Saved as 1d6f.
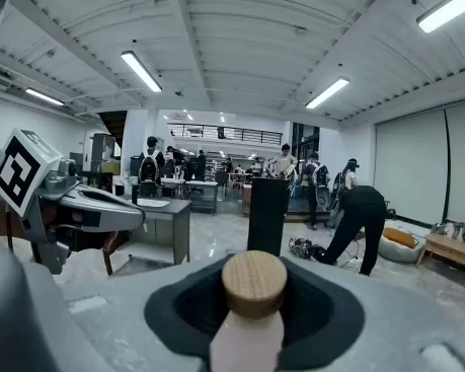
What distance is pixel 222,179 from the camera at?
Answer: 5.07 meters
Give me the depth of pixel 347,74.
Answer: 1.82 meters
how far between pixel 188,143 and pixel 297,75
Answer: 4.15 meters
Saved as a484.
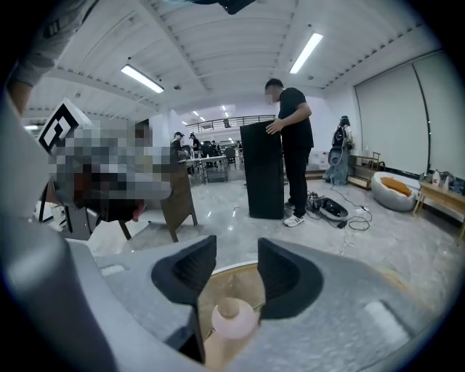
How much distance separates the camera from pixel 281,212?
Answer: 1.19 meters
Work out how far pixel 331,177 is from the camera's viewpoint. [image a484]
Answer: 2.31 meters
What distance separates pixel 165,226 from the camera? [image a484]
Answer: 1.25 meters
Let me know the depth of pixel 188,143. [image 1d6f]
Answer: 5.33 meters
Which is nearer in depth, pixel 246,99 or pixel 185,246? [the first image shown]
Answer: Pixel 185,246
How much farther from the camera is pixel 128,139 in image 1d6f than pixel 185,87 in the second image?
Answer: 1.66 meters
